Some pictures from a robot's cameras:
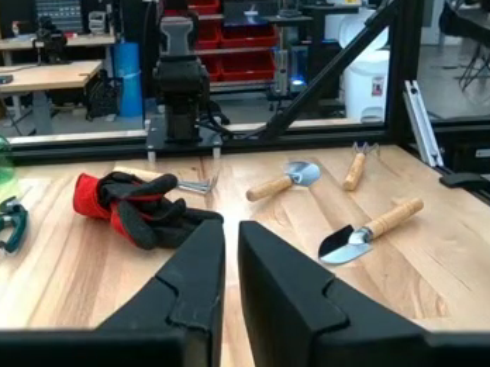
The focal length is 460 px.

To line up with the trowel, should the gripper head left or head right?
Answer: Right
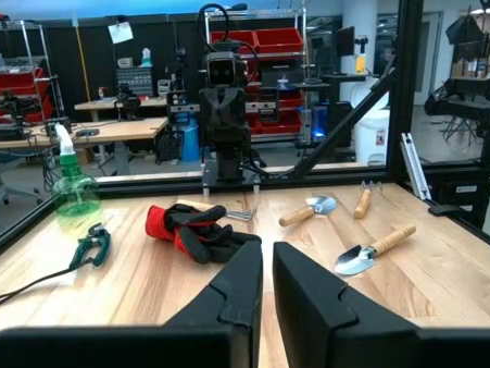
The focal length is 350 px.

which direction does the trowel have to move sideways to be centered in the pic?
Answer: Left
